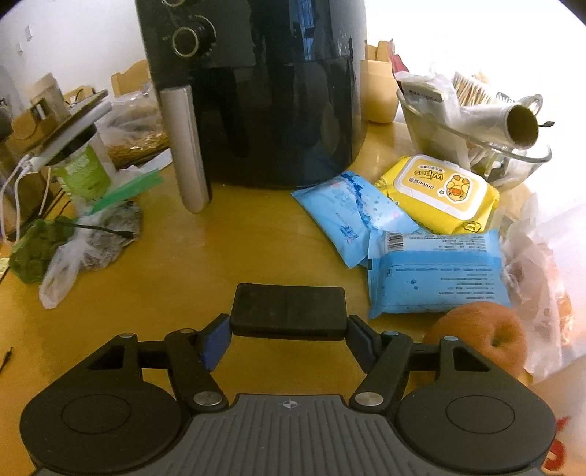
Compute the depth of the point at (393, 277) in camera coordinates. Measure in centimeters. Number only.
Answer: 20.2
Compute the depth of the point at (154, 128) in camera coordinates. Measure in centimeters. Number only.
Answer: 42.1
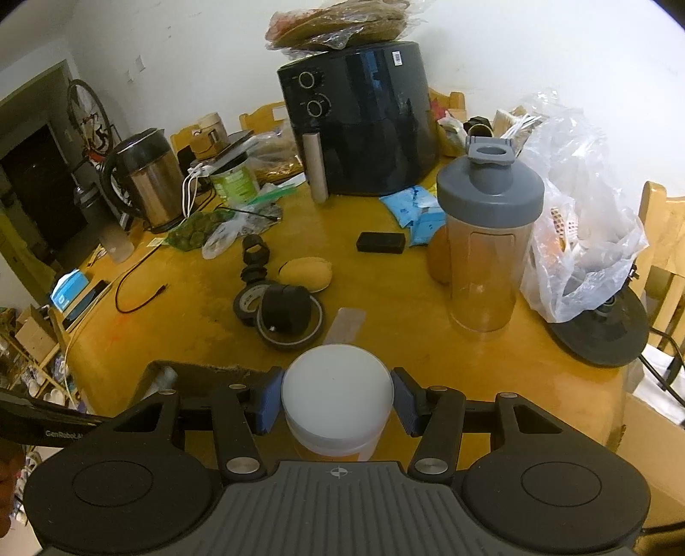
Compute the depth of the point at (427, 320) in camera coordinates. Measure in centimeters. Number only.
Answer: 35.8
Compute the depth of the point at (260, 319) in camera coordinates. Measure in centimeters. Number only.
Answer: 38.3
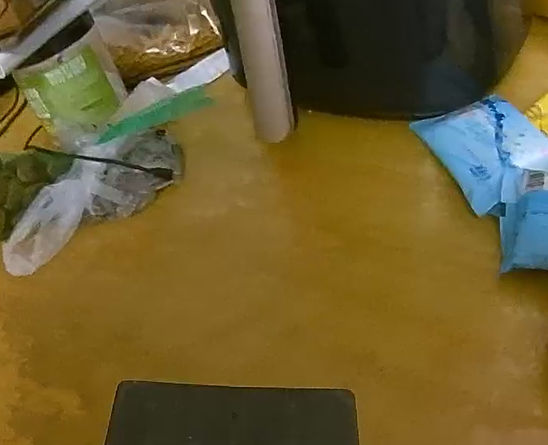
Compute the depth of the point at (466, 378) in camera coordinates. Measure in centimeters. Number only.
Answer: 31.0
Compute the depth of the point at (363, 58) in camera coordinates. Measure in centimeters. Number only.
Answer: 45.7
